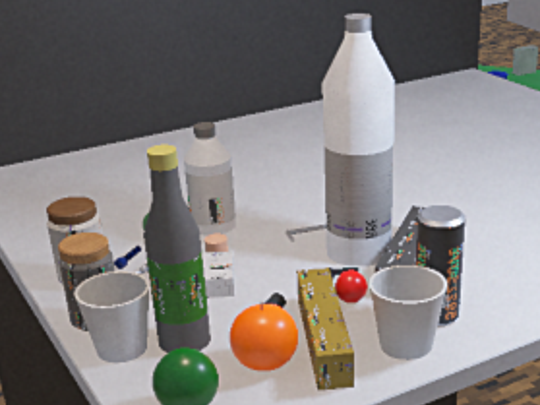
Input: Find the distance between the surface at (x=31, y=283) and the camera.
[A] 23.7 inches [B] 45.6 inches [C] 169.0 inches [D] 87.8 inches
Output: B
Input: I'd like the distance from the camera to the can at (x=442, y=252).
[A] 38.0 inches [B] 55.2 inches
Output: A
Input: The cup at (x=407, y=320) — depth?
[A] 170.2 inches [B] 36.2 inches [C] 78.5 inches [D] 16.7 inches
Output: B
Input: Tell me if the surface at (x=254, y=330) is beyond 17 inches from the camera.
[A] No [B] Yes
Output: B
